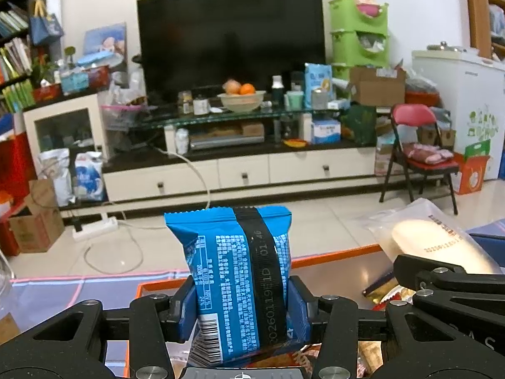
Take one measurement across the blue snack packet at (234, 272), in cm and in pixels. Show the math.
Actual size ≈ 7.4 cm
Endpoints: (226, 207), (245, 359)
Size in pixels = √((245 - 226)² + (359 - 207)²) = 153 px
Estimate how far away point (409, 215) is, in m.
0.195
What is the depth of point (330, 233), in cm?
130.2
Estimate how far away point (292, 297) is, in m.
0.128
